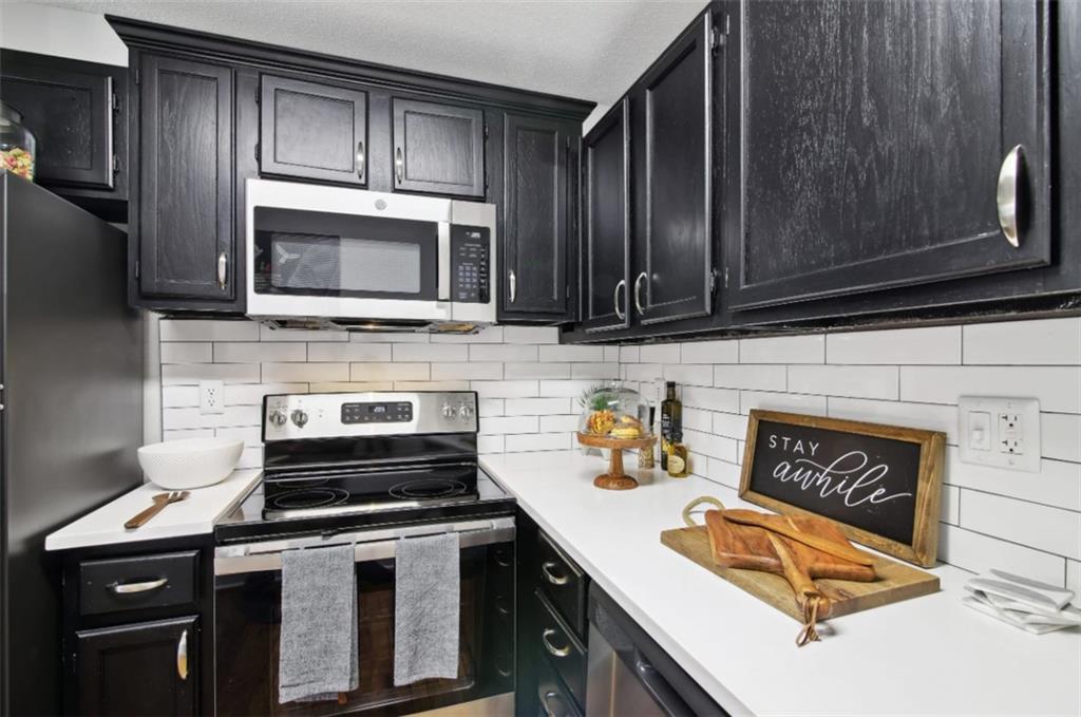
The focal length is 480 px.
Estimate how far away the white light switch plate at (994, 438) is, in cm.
87.1
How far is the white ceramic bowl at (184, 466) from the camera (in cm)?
155.4
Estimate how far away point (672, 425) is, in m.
1.77
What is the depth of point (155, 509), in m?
1.37
